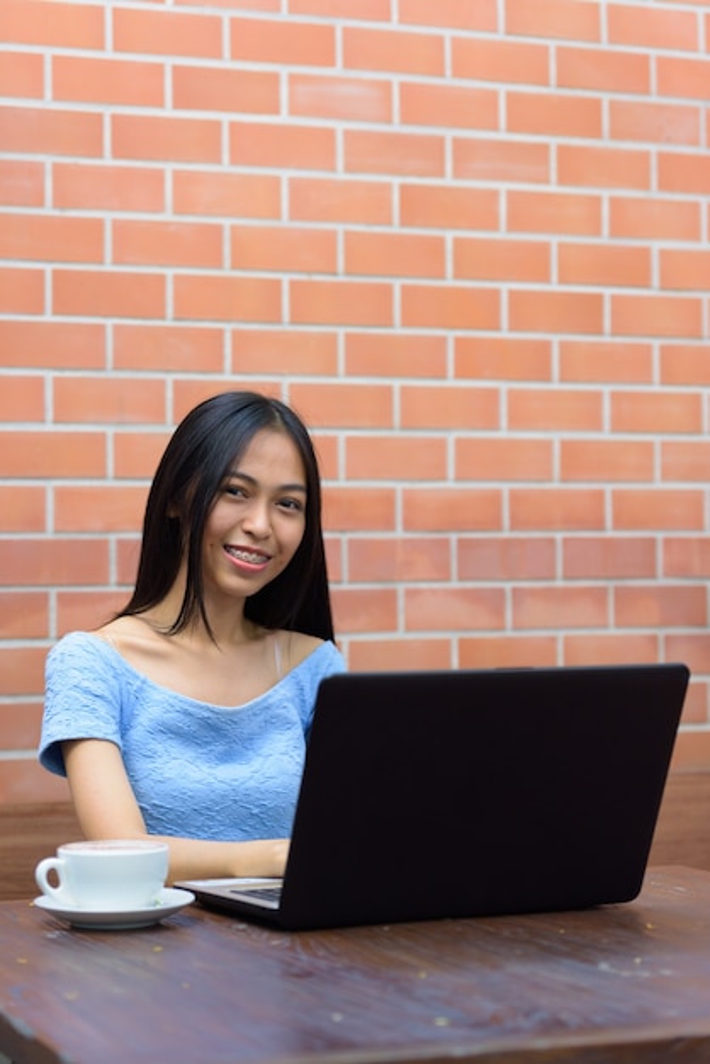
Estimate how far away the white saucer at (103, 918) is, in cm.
238.9
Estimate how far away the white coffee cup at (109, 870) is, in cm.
238.8
